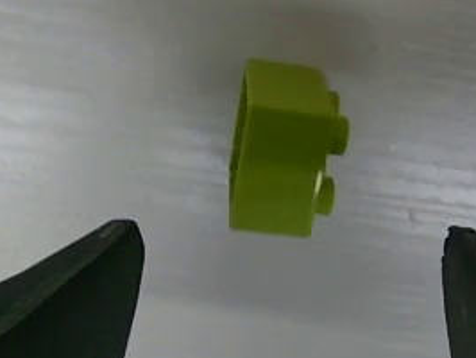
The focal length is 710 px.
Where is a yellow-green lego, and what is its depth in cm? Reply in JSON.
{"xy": [289, 120], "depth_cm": 15.2}
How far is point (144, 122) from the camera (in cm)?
18.1
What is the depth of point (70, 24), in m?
0.168
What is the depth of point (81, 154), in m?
0.183
